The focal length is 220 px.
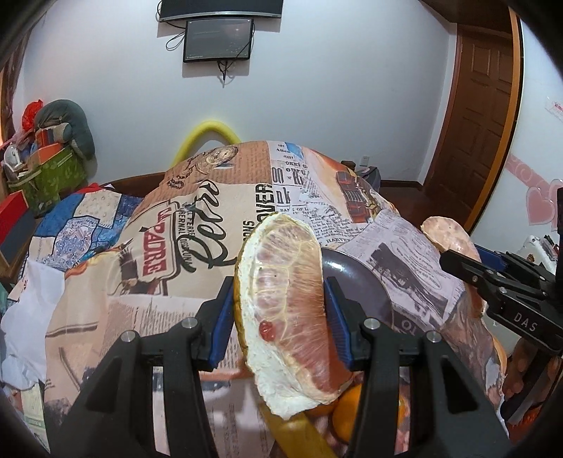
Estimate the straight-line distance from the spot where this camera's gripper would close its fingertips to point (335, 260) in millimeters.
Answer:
190

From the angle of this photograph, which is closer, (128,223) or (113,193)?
(128,223)

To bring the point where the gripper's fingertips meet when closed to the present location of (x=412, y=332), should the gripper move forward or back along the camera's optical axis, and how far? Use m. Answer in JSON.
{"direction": "forward", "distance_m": 0.090}

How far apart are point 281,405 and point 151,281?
24.1 centimetres

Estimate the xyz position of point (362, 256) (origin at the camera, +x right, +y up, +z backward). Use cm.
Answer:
(12.8, -4.6, -32.8)

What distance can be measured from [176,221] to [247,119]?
3.768 ft

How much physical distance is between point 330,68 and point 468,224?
1.363 m

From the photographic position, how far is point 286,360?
0.085 metres

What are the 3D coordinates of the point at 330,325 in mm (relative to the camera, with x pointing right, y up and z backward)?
(22, -46, -92)

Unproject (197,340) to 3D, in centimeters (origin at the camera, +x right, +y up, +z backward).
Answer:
(-3.1, -4.2, -6.8)

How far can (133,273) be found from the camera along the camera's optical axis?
251 millimetres

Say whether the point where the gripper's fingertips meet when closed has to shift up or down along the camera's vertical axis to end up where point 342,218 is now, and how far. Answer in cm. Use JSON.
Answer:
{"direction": "up", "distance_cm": 5.4}

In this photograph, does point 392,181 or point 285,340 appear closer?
point 285,340

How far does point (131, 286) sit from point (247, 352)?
0.238 meters

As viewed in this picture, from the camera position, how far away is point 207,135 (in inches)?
49.07

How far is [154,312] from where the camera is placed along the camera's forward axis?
20.8 cm

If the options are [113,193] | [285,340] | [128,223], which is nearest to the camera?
[285,340]

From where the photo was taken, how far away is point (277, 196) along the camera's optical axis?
0.501 meters

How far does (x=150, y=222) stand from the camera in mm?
418

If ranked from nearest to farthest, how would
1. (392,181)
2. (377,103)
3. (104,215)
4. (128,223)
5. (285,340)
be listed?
(285,340)
(128,223)
(104,215)
(377,103)
(392,181)

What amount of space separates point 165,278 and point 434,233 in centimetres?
30.8

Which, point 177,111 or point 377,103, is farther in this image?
point 377,103

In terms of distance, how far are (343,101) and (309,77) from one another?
0.321 meters

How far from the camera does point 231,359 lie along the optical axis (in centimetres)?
19.0

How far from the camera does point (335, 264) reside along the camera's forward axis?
30.0cm

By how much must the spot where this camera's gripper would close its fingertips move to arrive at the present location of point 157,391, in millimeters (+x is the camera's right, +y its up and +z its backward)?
(-120, -124, -6)

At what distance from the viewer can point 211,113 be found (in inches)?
46.68
